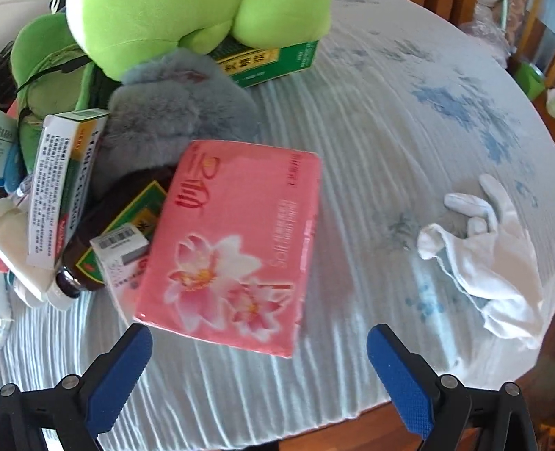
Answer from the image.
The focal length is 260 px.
At what distance from the camera does the point at (x=426, y=318) appear?
(1) 9.5 cm (2) 14.8 cm
-> 2
What's the z-distance of the point at (x=342, y=418) from the camera?
(1) 25.8 cm (2) 3.3 cm (3) 6.5 cm (4) 13.0 cm
-> 4
Do you think the point at (x=322, y=72) or the point at (x=155, y=374) is closer to the camera?
(1) the point at (x=155, y=374) (2) the point at (x=322, y=72)
-> 1
Find the depth of the point at (x=425, y=292).
(1) 15.5 cm (2) 7.4 cm
-> 1
